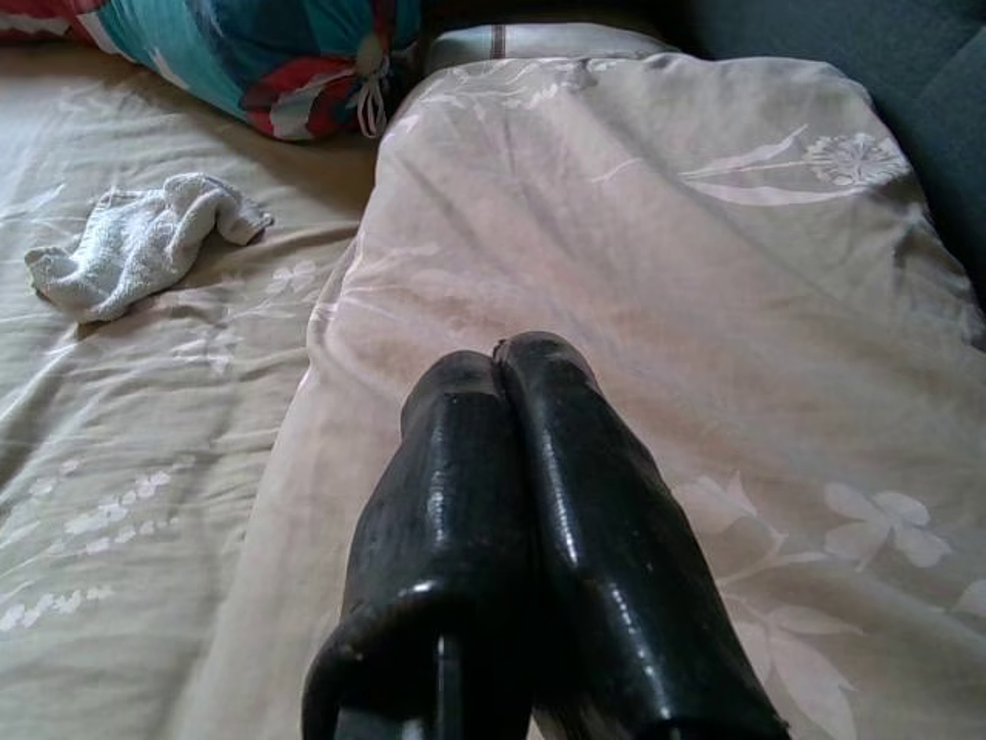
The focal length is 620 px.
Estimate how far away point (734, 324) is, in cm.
30.1
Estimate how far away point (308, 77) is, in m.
0.564
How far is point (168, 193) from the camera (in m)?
0.562
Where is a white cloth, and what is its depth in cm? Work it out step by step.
Pixel: (142, 238)
Edge pixels: (43, 294), (230, 187)
Size in pixels = √((230 - 43)² + (294 - 187)²) = 215 px
Physical size ≈ 17.9 cm
Depth = focal length · physical size / size in pixels = 620 · 17.9 / 215 = 51.6 cm
